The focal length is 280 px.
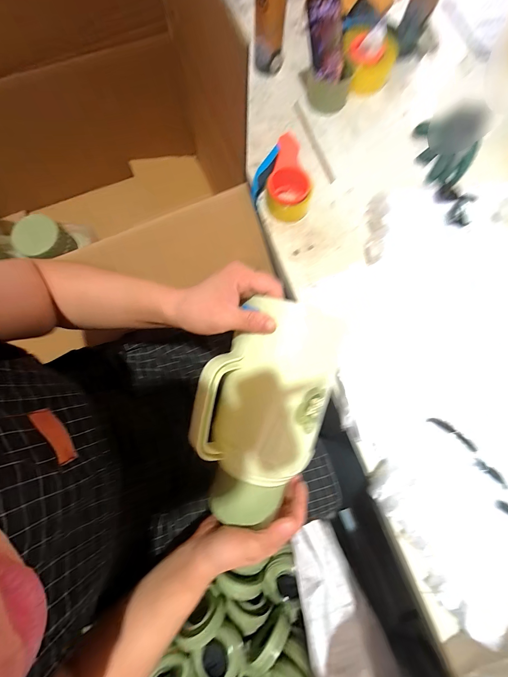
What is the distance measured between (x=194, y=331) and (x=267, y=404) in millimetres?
110

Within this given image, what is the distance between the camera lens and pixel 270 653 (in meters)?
0.630

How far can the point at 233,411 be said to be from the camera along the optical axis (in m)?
0.310

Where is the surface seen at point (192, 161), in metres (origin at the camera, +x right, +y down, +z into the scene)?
(-0.205, -0.581, 0.957)

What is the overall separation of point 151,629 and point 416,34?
4.029 ft

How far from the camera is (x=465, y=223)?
0.545 m

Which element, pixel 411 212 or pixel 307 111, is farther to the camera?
pixel 307 111

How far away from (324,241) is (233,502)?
50.1cm

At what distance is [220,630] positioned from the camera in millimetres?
687

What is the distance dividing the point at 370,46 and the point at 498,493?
905mm

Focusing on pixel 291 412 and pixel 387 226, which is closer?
pixel 291 412

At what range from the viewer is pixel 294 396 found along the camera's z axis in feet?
0.940

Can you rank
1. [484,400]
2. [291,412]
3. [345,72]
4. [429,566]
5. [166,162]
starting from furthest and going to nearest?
1. [166,162]
2. [345,72]
3. [484,400]
4. [429,566]
5. [291,412]

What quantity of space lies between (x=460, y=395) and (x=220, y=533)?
0.458m

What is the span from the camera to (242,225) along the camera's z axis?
59.3cm

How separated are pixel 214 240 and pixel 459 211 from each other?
1.586ft

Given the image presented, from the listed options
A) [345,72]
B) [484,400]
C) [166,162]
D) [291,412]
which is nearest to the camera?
[291,412]

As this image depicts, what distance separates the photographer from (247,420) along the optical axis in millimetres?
303

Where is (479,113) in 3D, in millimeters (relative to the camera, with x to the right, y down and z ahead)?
(499, -494, 641)

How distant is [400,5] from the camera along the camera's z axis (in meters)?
0.717

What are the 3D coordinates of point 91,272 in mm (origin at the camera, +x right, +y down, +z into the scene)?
(-201, -80, 349)

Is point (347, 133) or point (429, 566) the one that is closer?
point (429, 566)

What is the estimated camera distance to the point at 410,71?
0.698 meters
